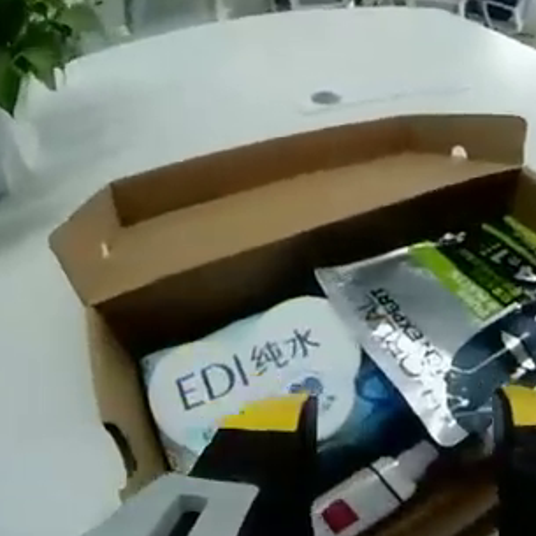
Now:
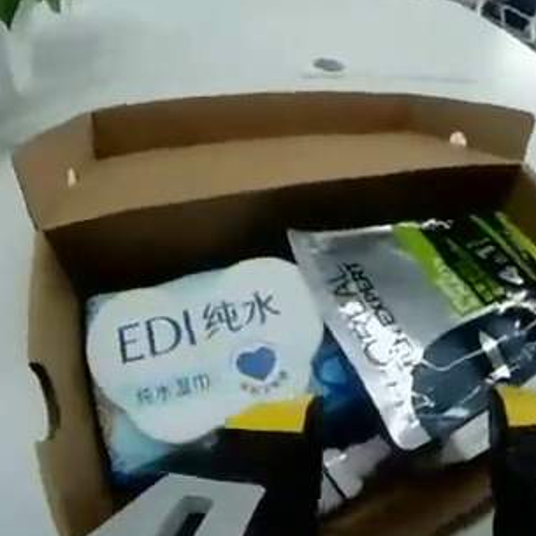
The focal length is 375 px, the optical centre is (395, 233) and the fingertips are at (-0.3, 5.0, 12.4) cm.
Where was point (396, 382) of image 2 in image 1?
[431, 389]
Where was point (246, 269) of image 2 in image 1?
[283, 310]
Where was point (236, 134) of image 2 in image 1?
[250, 182]
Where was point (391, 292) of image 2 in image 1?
[416, 310]
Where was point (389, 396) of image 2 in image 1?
[426, 402]
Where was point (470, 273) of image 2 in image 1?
[487, 279]
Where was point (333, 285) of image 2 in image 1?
[363, 312]
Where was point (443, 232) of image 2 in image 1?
[457, 245]
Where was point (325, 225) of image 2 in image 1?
[348, 258]
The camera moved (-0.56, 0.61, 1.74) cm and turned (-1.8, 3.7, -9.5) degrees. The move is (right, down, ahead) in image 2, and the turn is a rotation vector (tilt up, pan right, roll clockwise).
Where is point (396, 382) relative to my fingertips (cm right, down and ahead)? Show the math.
Match in image 1: (431, 389)
Lens distortion: small
With the camera's turn undone = (431, 389) rotated by (1.8, -3.7, 9.5) degrees = (382, 377)
Parallax in x = 382 - 396 = -14 px
Pixels from centre = 382 - 395 = -13 px
Depth = (focal length · move right - pixels from centre · move ahead) / parallax = (375 · (-0.56) - (-13) · 1.74) / (-14) = (-210 - (-22.62)) / (-14) = -187.38 / (-14) = 13.4 cm
Right of the camera ≈ 0.0 cm
Down from the camera ≈ 5.6 cm
From the fingertips = (right, down, depth) - fingertips = (0.0, 5.6, 13.4) - (-0.3, 5.0, 12.4) = (0.3, 0.6, 1.0) cm
Between the fingers? maybe
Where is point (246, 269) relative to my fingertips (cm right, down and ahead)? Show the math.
Match in image 1: (283, 310)
Lens distortion: small
With the camera's turn undone = (283, 310) rotated by (1.8, -3.7, 9.5) degrees = (246, 278)
Parallax in y = 278 - 269 = 9 px, too small to triangulate
Depth by eye ≈ 16.1 cm
Right of the camera ≈ -6.8 cm
Down from the camera ≈ 1.7 cm
From the fingertips = (right, down, depth) - fingertips = (-6.8, 1.7, 16.1) - (-0.3, 5.0, 12.4) = (-6.5, -3.3, 3.7) cm
Between the fingers? no
